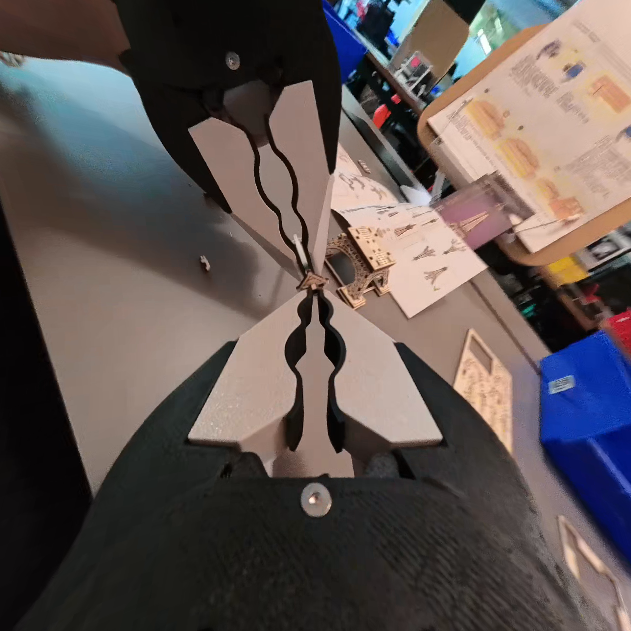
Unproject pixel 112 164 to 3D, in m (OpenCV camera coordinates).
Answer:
(-0.137, -0.102, 0.178)

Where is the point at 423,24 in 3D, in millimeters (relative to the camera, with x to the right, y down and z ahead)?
(635, -1716, 1561)

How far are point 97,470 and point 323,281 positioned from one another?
5.07 inches

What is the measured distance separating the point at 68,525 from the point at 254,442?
0.288ft

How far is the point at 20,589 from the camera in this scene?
0.082m

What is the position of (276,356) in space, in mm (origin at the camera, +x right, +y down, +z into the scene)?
(-13, 14, 88)

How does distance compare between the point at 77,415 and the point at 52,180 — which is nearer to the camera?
the point at 77,415

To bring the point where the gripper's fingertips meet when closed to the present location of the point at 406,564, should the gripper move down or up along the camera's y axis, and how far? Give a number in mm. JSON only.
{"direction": "down", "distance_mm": 54}

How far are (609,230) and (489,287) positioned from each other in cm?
20.4

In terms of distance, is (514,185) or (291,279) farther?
(514,185)

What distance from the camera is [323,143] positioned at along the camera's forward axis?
135mm

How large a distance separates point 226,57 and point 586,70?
58.2 cm

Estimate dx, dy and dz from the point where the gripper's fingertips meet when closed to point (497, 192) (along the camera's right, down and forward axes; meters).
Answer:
(0.276, -0.172, 0.249)

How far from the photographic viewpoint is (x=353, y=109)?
678 mm

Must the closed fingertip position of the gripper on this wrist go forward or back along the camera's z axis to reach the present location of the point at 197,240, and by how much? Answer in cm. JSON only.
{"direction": "forward", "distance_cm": 3.5}

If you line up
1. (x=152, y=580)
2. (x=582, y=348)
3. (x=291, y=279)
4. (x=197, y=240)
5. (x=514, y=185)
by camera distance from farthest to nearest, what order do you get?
(x=582, y=348), (x=514, y=185), (x=291, y=279), (x=197, y=240), (x=152, y=580)

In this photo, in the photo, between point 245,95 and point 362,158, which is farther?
point 362,158

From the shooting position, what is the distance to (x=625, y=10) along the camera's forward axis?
0.384 metres

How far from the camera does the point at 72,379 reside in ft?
0.367

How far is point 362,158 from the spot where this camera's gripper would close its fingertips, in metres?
0.478

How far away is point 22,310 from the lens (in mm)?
117

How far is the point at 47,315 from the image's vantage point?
0.118m

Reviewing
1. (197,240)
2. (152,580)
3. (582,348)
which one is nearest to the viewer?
(152,580)

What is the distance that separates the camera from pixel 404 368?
84 millimetres

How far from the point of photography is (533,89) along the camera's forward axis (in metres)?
0.414

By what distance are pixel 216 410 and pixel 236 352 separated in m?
0.023

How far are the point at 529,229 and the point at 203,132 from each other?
0.466 meters
